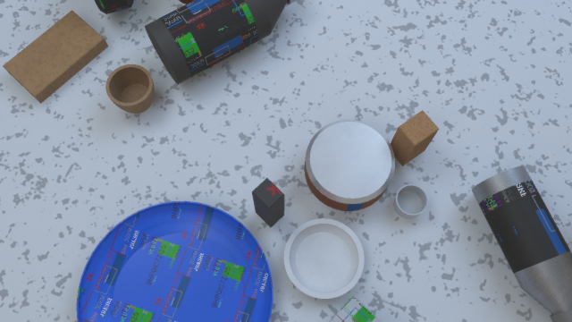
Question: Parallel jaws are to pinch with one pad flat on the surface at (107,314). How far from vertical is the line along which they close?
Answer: 21 deg

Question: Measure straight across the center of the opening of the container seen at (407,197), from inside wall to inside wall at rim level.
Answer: 1 in

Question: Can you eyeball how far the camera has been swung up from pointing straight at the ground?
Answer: 20 deg

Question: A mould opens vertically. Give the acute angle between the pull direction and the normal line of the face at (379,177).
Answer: 0 deg

